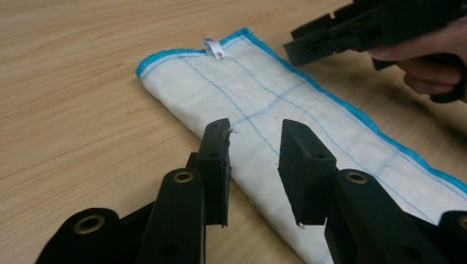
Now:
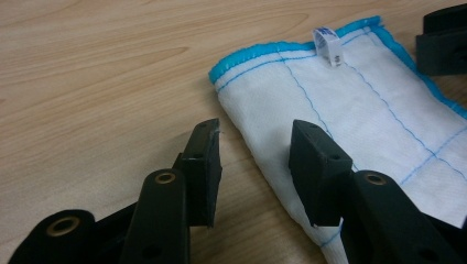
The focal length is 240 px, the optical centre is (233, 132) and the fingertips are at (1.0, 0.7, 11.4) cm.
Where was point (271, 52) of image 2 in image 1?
[172, 53]
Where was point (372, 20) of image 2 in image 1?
[243, 30]
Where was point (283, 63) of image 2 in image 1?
[181, 58]
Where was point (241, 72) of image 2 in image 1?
[154, 66]
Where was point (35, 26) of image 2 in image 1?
[15, 63]
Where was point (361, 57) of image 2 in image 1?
[238, 52]
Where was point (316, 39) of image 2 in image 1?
[205, 45]
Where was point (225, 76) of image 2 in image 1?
[144, 70]
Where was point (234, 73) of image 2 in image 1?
[149, 67]
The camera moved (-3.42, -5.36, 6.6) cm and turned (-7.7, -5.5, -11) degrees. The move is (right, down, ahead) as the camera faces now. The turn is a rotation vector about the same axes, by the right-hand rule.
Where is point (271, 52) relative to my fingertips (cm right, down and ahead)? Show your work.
In image 1: (172, 53)
Lens distortion: small
With the camera's turn undone = (172, 53) rotated by (7.7, 5.5, 11) degrees = (213, 9)
Disparity in x = 213 − 271 = -58 px
Pixels from centre = 213 − 233 = -20 px
Depth = (focal length × move right − pixels from centre × move ahead) / disparity = (240 × (-3.42) − (-20) × 6.6) / (-58) = (-820.8 − (-132)) / (-58) = -688.8 / (-58) = 11.9 cm
Right of the camera = (x − centre x) × depth / focal length = (271 − 233) × 11.9 / 240 = 1.9 cm
Down from the camera = (y − centre y) × depth / focal length = (52 − 132) × 11.9 / 240 = -4.0 cm
Offset = (right, down, depth) − fingertips = (1.9, -4.0, 11.9) − (1.0, 0.7, 11.4) = (0.9, -4.7, 0.5) cm
Would the fingertips close on that exact spot? no
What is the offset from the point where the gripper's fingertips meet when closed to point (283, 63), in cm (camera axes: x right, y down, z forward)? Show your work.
In image 1: (181, 58)
Lens distortion: small
With the camera's turn undone = (181, 58) rotated by (7.7, 5.5, 11) degrees = (221, 15)
Disparity in x = 221 − 283 = -62 px
Pixels from centre = 221 − 233 = -12 px
Depth = (focal length × move right − pixels from centre × move ahead) / disparity = (240 × (-3.42) − (-12) × 6.6) / (-62) = (-820.8 − (-79.2)) / (-62) = -741.6 / (-62) = 12.0 cm
Right of the camera = (x − centre x) × depth / focal length = (283 − 233) × 12.0 / 240 = 2.5 cm
Down from the camera = (y − centre y) × depth / focal length = (63 − 132) × 12.0 / 240 = -3.5 cm
Offset = (right, down, depth) − fingertips = (2.5, -3.5, 12.0) − (1.0, 0.7, 11.4) = (1.5, -4.2, 0.6) cm
Would the fingertips close on that exact spot? no
